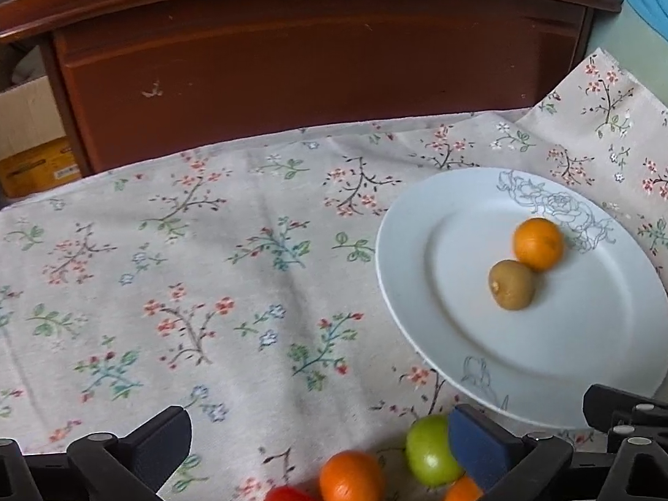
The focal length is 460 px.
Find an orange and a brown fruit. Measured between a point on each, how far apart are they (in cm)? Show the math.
Orange: at (352, 479), depth ~ 17.6 cm
Brown fruit: at (512, 280), depth ~ 24.3 cm
Gap in the image plane ~ 12.7 cm
Depth gap = 24.3 - 17.6 = 6.7 cm
Distance = sqrt(gap in the image plane**2 + depth gap**2) = sqrt(12.7**2 + 6.7**2) = 14.4 cm
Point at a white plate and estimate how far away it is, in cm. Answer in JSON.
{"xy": [597, 322], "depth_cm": 24.8}
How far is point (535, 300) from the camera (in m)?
0.26
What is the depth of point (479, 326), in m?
0.25
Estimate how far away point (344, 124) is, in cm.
35.1
